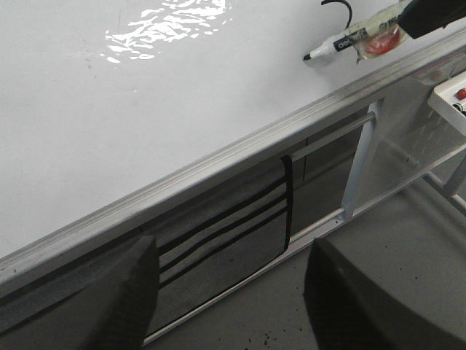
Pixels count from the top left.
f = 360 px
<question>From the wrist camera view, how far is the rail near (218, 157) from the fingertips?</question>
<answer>20.8cm.</answer>
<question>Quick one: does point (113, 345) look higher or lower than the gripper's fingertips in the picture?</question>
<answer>Lower.</answer>
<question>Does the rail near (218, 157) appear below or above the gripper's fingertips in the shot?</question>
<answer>Above.</answer>
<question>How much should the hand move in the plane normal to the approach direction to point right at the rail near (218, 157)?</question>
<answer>Left 1.0cm; down 3.8cm.</answer>
